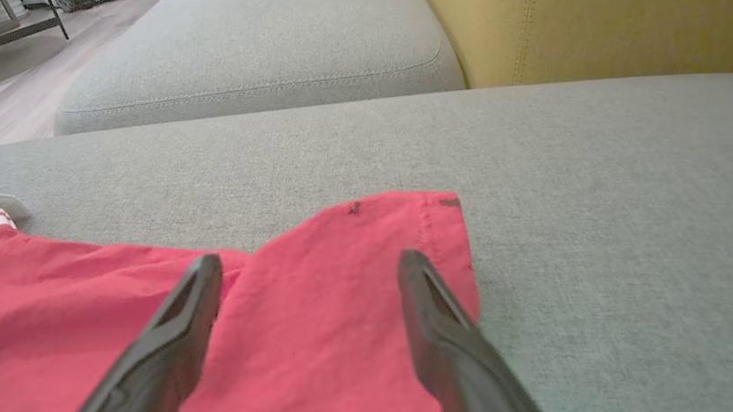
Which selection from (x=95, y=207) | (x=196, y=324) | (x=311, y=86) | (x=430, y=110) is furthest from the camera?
(x=311, y=86)

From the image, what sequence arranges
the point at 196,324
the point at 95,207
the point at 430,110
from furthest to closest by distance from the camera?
the point at 430,110 → the point at 95,207 → the point at 196,324

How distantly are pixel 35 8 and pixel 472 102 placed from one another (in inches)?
148.55

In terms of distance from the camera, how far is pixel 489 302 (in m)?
0.193

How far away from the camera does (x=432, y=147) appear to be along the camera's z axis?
0.294 metres

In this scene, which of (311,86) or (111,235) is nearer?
(111,235)

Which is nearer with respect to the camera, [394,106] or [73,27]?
[394,106]

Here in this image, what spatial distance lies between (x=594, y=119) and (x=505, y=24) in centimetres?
21.7

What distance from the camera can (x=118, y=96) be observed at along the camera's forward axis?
1.752ft

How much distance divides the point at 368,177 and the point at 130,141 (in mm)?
223

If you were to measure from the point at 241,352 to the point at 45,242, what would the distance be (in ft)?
0.447

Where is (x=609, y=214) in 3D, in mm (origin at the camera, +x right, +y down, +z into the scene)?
(119, 5, 235)

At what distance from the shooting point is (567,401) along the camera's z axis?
0.524 ft

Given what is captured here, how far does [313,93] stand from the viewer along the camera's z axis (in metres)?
0.528

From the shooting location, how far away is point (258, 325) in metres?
0.170

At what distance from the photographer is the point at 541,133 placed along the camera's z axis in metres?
0.303

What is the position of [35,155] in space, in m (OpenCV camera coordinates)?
(-0.292, -0.046, 0.352)

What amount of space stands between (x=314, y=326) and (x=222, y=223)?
0.102 m

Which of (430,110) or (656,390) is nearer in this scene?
(656,390)

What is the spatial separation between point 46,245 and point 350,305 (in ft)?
0.552

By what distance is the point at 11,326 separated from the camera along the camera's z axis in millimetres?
172

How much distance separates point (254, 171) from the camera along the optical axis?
0.931 ft

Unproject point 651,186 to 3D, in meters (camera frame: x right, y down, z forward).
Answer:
(0.149, -0.010, 0.251)
